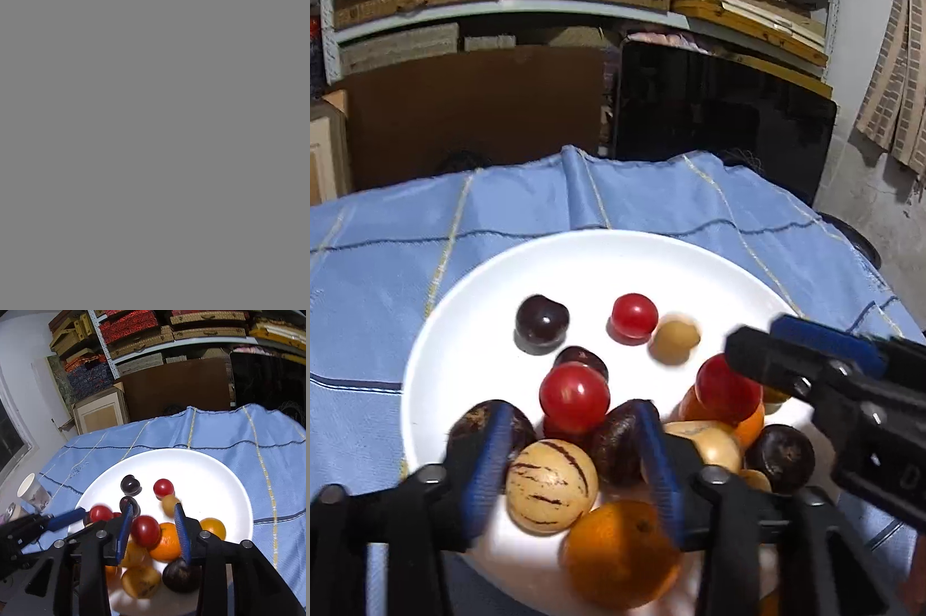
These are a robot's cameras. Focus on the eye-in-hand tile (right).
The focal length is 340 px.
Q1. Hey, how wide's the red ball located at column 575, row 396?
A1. 3.1 centimetres

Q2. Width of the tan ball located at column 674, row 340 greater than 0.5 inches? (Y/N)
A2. Y

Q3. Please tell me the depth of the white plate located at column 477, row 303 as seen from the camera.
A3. Approximately 21.0 centimetres.

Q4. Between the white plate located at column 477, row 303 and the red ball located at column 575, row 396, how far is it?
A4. I'd say 10.2 centimetres.

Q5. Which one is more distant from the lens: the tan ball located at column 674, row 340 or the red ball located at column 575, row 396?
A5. The tan ball lies farther out.

